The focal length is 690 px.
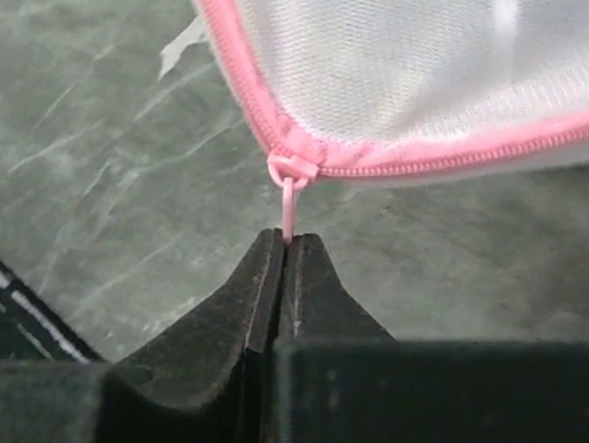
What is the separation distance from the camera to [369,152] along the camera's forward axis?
0.439 ft

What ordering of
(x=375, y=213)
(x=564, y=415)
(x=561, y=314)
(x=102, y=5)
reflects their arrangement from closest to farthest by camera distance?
(x=564, y=415)
(x=561, y=314)
(x=375, y=213)
(x=102, y=5)

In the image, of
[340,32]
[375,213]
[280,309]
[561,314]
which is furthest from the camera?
[375,213]

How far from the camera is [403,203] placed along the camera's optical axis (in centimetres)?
24.2

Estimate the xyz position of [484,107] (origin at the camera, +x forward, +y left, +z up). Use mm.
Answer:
(132, -37, 22)

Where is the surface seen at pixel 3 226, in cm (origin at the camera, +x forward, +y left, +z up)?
(30.2, 12.4, -0.2)

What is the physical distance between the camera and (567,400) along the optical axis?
0.108ft

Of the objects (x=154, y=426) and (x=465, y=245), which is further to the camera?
(x=465, y=245)

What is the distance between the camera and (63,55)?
0.30 m

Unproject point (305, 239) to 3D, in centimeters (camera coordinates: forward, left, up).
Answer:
(13.8, -0.2, -0.3)

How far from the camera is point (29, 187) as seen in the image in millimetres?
300

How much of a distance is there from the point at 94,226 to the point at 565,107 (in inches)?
8.10

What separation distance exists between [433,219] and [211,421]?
197 mm

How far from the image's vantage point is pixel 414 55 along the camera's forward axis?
5.20 inches

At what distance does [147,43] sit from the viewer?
290 mm

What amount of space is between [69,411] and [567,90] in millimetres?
121

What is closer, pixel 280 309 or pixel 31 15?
pixel 280 309

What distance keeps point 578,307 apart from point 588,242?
21mm

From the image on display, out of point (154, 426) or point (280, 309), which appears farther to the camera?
point (280, 309)

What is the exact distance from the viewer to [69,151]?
0.30 metres

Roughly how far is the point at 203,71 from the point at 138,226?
0.07 m

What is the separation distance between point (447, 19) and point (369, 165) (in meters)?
0.03

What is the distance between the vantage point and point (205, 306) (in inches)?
4.03
